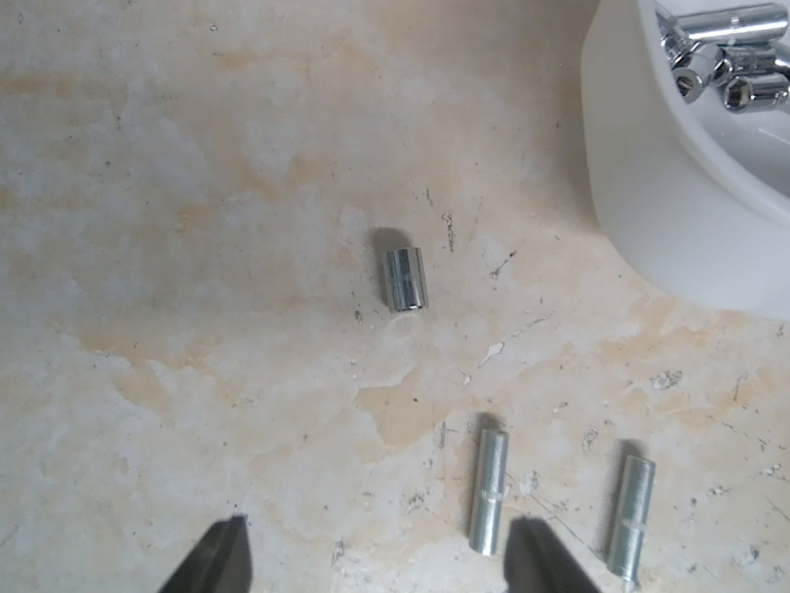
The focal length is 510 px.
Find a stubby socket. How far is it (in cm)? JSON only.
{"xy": [405, 280], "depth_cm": 22.0}
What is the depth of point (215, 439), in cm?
22.0
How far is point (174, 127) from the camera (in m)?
0.24
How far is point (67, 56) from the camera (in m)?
0.24
